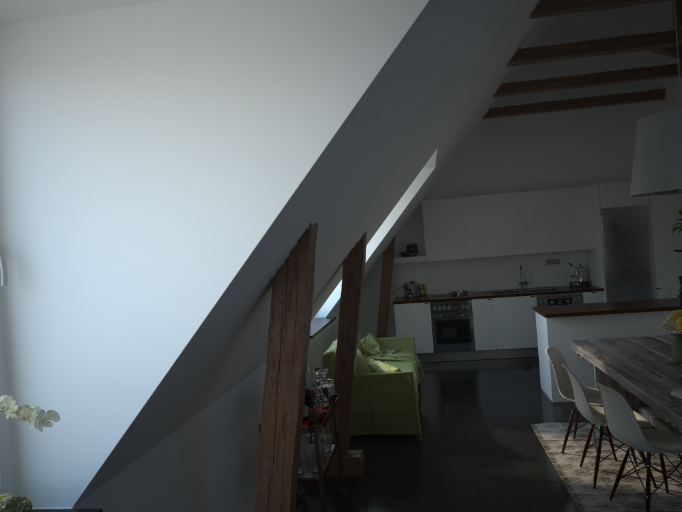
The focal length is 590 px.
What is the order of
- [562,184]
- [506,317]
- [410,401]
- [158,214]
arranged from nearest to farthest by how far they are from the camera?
1. [158,214]
2. [410,401]
3. [506,317]
4. [562,184]

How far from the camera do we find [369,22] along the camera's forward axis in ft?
5.92

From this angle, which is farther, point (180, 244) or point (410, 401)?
point (410, 401)

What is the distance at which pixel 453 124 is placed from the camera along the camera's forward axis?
17.0 ft

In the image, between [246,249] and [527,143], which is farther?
[527,143]

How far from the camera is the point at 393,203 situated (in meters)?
5.13

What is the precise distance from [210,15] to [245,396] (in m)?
2.60

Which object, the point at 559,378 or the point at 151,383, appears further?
the point at 559,378

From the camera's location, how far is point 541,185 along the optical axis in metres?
8.96

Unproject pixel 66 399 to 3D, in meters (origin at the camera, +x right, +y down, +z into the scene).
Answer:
(-0.92, 0.48, 1.98)

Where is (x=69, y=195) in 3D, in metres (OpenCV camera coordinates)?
(-0.90, -0.20, 1.96)

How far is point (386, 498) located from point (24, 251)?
3.03m

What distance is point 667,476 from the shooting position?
11.4 ft

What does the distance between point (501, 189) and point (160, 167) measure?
25.6 feet

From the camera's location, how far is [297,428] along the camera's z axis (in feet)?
8.03

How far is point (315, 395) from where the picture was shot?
3.77m

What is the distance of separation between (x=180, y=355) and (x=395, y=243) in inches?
296

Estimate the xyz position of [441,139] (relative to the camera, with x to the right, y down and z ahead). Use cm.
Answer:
(87, -101, 512)

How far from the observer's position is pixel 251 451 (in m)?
3.89

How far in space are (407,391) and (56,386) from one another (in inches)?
146

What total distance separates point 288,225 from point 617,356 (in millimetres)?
3356

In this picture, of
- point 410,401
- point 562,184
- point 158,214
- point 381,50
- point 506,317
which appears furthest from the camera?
point 562,184

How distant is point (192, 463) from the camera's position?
2965 millimetres
